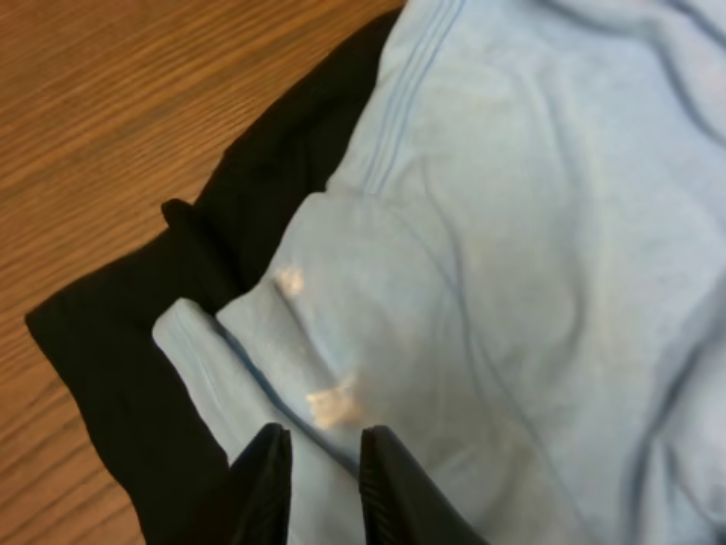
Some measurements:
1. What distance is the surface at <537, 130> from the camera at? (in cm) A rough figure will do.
Roughly 21 cm.
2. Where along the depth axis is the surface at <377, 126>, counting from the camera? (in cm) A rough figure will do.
Roughly 21 cm.
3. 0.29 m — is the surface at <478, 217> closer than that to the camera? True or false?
True.
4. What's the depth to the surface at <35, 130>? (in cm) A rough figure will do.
Roughly 22 cm.
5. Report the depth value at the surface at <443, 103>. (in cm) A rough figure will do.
Roughly 21 cm.
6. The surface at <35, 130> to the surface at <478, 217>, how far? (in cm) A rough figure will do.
Roughly 20 cm.
